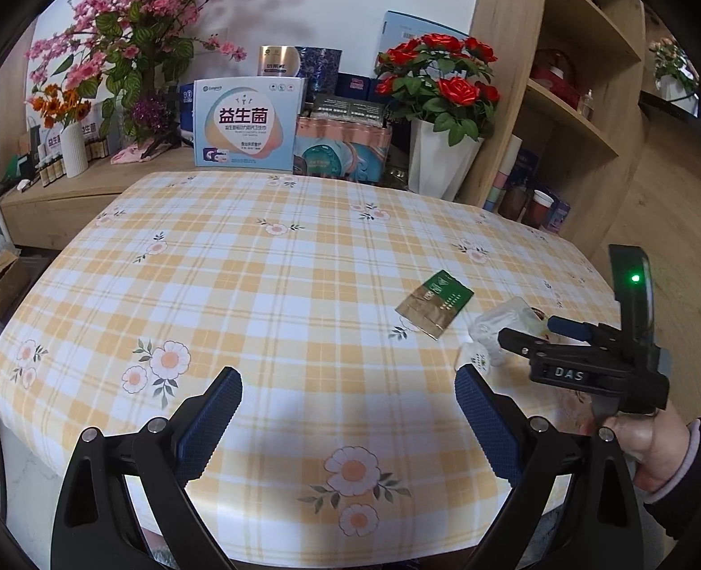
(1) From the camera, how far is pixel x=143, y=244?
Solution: Around 29.0 cm
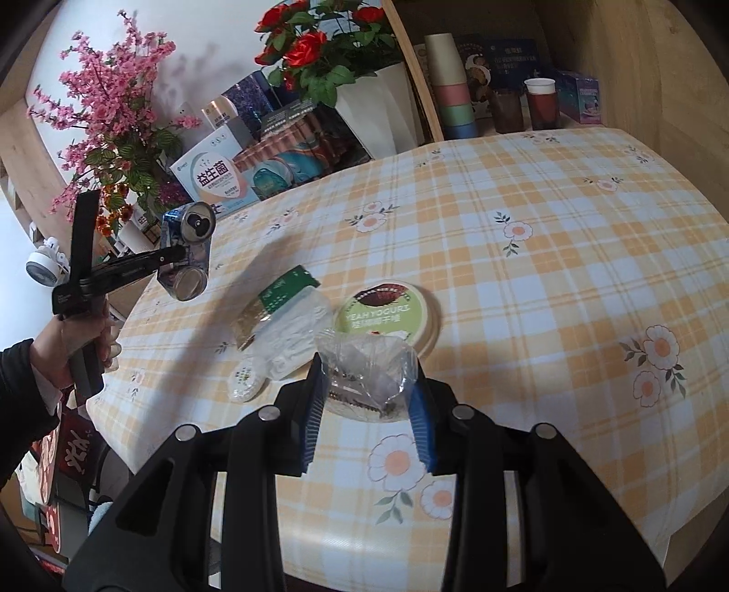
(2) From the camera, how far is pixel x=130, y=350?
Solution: Around 40.5 cm
